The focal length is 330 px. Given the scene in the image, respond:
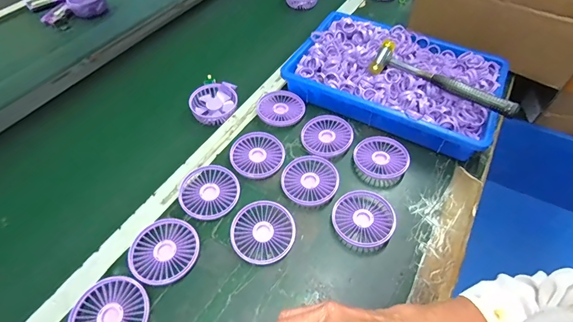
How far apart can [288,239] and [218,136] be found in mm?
238

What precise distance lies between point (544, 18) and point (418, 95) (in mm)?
279

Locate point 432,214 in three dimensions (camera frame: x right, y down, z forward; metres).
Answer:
(0.219, 0.080, 0.487)

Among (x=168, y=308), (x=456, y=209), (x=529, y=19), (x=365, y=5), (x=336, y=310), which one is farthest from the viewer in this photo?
(x=365, y=5)

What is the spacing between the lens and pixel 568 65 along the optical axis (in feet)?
1.97

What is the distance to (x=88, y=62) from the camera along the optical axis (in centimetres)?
73.7

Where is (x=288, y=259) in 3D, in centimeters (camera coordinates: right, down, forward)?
(0.4, 13.3, 45.1)

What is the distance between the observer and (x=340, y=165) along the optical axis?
0.54 m

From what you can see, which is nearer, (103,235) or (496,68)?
(496,68)

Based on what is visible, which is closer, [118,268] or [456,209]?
[118,268]

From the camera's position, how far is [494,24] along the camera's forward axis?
634mm

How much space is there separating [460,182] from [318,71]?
0.31m

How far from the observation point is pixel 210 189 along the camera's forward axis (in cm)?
50.5

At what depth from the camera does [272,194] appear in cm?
50.8

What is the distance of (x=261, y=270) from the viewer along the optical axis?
441 millimetres

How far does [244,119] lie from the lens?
23.63 inches

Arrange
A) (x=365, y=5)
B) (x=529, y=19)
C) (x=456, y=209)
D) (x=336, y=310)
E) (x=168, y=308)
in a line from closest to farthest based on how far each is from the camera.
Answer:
(x=336, y=310) → (x=168, y=308) → (x=456, y=209) → (x=529, y=19) → (x=365, y=5)

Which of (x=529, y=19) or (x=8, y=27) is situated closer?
(x=529, y=19)

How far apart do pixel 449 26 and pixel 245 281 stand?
68.1 centimetres

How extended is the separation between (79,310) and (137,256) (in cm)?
8.2

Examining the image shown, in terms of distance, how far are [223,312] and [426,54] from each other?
56.1cm

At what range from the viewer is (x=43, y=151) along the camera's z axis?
0.79 metres

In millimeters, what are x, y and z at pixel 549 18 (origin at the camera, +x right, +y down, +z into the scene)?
(461, -250, 556)
